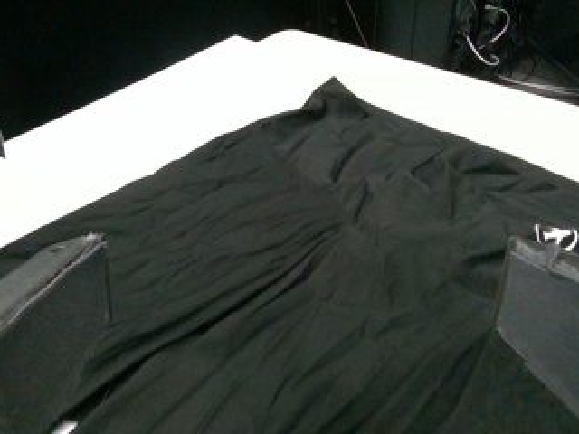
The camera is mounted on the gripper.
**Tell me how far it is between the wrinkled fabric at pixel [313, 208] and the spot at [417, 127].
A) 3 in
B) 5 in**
B

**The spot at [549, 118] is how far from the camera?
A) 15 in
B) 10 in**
A

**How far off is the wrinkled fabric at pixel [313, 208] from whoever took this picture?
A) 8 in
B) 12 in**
B

